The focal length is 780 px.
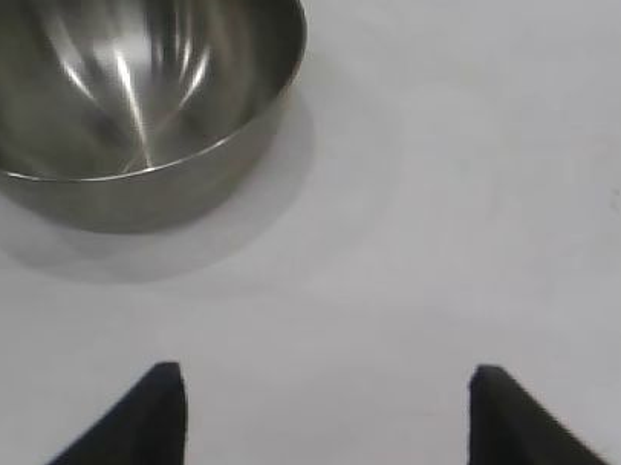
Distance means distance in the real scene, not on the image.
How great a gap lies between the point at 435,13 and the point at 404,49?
4.8cm

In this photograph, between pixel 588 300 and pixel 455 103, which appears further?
pixel 455 103

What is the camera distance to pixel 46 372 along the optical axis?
376mm

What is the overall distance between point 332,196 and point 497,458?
1.124 feet

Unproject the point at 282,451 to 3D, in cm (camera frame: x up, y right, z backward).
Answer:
(-9.6, -1.2, -34.6)

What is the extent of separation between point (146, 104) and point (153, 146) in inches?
1.38

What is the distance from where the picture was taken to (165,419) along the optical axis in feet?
0.344

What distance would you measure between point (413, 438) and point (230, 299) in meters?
0.116

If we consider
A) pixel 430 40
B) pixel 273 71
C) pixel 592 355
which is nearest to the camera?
pixel 592 355

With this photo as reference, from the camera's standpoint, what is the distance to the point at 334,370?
37.0 centimetres

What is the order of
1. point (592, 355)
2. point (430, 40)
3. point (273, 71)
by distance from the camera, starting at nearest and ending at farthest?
point (592, 355) < point (273, 71) < point (430, 40)

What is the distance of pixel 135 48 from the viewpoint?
0.504 metres

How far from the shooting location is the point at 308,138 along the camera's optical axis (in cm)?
47.6

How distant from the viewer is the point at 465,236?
421 millimetres

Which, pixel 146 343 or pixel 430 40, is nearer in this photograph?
pixel 146 343

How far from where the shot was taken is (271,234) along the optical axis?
42.7 centimetres

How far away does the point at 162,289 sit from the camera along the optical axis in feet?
1.329

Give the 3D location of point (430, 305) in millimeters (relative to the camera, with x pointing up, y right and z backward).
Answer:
(-36, 60, -393)

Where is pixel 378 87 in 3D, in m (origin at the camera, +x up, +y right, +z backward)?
(0.094, 0.044, -0.505)

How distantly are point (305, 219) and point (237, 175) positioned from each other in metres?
0.046

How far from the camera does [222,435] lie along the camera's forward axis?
1.156 feet

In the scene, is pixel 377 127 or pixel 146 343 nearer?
pixel 146 343

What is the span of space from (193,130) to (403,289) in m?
0.170
